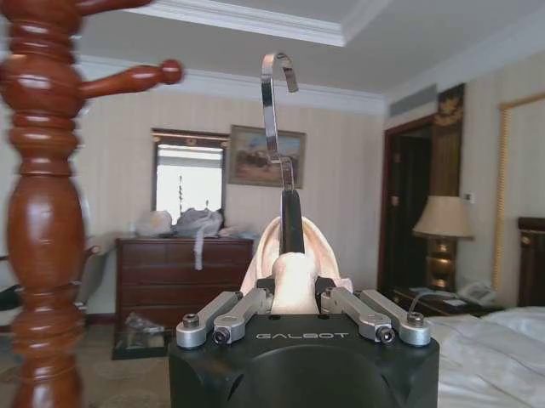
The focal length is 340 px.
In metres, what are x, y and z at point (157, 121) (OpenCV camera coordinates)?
(-1.156, -0.859, 3.299)

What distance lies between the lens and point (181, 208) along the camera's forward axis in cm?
333.7

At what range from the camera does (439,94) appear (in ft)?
9.785

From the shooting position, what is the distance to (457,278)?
9.021ft

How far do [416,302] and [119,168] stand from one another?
2.847 metres

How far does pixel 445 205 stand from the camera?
2.515m

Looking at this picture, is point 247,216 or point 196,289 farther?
point 247,216

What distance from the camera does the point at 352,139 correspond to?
3819mm

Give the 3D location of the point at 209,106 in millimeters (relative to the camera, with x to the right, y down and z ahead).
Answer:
(-665, -1045, 3418)

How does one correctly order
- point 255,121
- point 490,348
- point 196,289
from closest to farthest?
point 490,348, point 196,289, point 255,121

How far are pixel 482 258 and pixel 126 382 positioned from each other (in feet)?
8.862

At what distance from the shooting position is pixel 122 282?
280.5 centimetres

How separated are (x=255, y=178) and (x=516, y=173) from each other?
2248mm

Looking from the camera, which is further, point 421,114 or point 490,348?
point 421,114

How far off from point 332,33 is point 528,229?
199.2cm

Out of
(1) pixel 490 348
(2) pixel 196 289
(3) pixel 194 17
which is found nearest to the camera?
(1) pixel 490 348

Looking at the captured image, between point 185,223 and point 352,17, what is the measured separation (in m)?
2.175

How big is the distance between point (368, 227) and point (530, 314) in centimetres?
214.3

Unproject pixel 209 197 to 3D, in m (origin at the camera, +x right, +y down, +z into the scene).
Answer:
(-0.652, -0.113, 3.405)

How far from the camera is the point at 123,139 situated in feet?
10.586

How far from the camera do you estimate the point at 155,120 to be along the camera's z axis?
10.808 ft

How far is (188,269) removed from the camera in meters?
2.933
